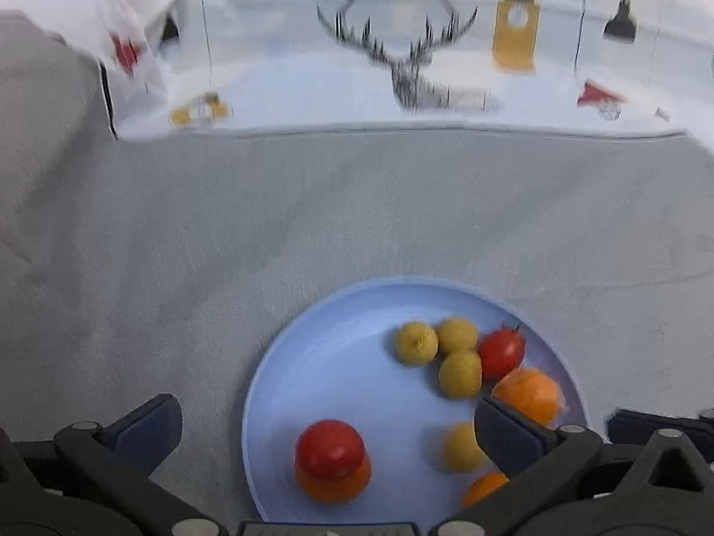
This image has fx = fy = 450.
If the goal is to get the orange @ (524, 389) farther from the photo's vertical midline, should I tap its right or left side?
left

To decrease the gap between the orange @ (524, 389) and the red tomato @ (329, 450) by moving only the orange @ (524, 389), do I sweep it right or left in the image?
left

